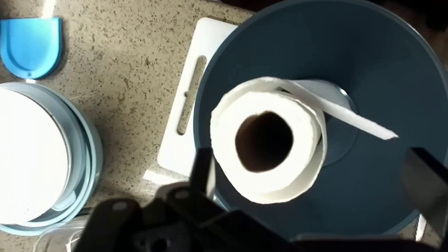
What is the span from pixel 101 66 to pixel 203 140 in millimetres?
266

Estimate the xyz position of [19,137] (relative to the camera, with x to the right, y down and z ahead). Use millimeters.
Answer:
(-262, 15, 468)

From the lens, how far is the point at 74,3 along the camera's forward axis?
23.45 inches

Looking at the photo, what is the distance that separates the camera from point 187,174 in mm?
565

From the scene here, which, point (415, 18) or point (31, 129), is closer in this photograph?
point (31, 129)

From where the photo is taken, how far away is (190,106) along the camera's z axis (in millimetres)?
559

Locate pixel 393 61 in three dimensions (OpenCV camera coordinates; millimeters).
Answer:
(205, -79, 412)

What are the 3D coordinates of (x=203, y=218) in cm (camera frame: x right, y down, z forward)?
(-0.6, 2.7, 10.3)

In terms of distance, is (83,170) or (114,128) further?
(114,128)

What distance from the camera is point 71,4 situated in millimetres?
597

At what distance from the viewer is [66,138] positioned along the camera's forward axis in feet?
1.502

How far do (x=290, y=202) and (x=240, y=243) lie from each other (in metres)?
0.412

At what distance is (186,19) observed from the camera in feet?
1.838

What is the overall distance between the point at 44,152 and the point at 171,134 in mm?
181

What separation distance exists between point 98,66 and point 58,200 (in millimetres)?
229

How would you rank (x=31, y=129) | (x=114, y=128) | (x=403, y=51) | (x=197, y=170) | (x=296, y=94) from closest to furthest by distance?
(x=197, y=170) < (x=296, y=94) < (x=403, y=51) < (x=31, y=129) < (x=114, y=128)

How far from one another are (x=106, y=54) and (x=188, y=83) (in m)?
0.149

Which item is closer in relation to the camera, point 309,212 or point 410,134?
point 410,134

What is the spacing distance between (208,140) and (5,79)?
41.3cm

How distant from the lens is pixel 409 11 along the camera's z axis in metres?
1.269

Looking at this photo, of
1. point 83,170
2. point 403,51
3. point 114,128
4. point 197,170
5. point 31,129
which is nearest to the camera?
point 197,170

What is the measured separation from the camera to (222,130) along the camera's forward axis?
250 mm

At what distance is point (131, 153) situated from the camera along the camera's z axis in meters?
0.585
